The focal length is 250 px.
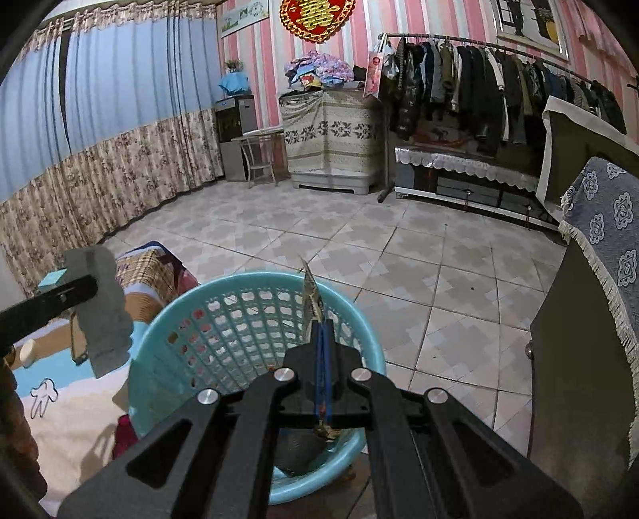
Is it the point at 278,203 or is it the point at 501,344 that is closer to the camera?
the point at 501,344

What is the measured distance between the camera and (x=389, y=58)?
1196 mm

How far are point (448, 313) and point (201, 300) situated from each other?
0.87 meters

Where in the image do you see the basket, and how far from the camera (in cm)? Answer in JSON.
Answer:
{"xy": [180, 319], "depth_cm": 25.4}

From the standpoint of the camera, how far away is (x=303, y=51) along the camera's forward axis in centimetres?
178.1

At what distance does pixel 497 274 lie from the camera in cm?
99.3

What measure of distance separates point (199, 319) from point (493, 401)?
79.8 cm

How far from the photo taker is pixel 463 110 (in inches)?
45.80

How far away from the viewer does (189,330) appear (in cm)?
26.6

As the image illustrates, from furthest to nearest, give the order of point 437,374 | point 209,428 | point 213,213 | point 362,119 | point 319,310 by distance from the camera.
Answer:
point 213,213 > point 362,119 > point 437,374 > point 319,310 > point 209,428

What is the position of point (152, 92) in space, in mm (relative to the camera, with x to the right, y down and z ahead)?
(-1760, -1782, 1648)

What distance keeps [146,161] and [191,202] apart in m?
0.72

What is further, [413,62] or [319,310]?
[413,62]

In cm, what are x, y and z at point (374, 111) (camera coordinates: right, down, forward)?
(40.9, -114.3, 159.5)

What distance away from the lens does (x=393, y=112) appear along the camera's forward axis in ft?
5.35

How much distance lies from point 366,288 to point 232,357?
0.76m

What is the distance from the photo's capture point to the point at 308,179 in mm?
2072

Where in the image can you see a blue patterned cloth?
(607, 240)

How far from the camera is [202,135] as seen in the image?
2.39 metres
